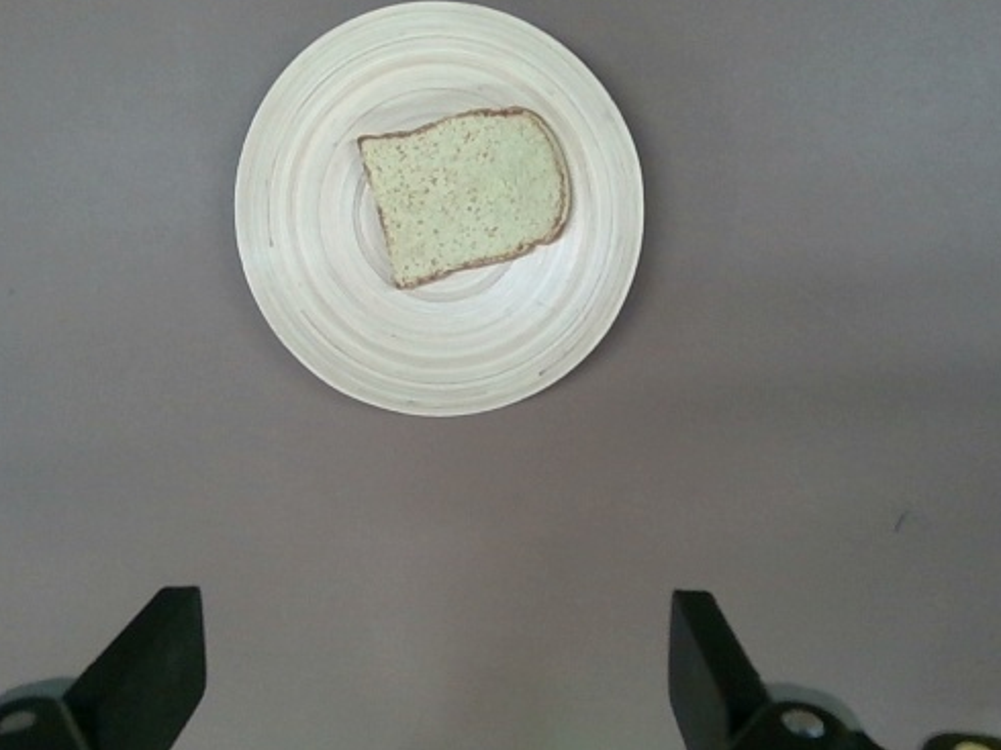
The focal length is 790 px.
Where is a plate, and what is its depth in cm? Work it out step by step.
Position in the image: (477, 340)
Opposite edges: (439, 3), (439, 415)
Apparent size = 415 - 3 = 412 px
True size ~ 30.1 cm
Depth = focal length * true size / apparent size = 790 * 30.1 / 412 = 57.7 cm
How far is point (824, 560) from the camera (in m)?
0.651
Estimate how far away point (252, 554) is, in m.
0.678
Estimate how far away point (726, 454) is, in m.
0.641
